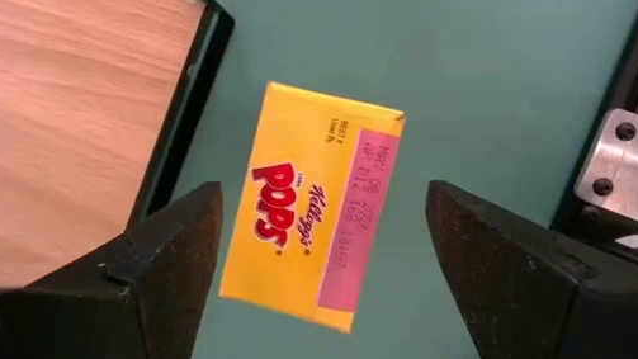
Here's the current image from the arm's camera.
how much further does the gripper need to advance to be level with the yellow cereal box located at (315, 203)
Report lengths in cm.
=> 1.1 cm
